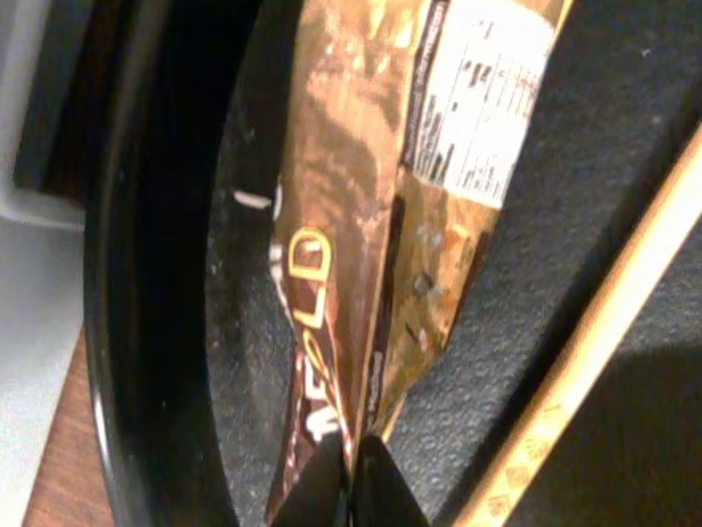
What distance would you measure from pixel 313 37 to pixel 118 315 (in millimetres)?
64

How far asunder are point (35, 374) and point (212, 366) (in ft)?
0.124

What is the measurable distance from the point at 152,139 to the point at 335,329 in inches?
1.93

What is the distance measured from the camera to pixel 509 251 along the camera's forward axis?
0.102m

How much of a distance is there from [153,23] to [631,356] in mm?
110

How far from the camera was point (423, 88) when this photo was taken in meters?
0.089

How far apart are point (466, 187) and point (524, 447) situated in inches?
2.04

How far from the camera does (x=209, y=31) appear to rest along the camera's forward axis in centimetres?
9.8

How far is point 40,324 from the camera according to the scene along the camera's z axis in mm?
106

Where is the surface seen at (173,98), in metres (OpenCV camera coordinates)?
(-0.033, -0.031, 0.097)

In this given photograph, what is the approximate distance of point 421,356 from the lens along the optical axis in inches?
3.87

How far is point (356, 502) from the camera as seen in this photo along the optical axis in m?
0.076

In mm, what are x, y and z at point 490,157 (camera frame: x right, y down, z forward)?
(25, -19, 94)

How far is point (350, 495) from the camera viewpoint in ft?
0.260

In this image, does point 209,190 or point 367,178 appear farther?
point 209,190

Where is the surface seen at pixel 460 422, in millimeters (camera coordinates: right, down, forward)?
(23, 33, 108)

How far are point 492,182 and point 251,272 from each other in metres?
0.052

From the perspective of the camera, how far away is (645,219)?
9.6 centimetres

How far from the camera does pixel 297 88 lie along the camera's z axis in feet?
0.314
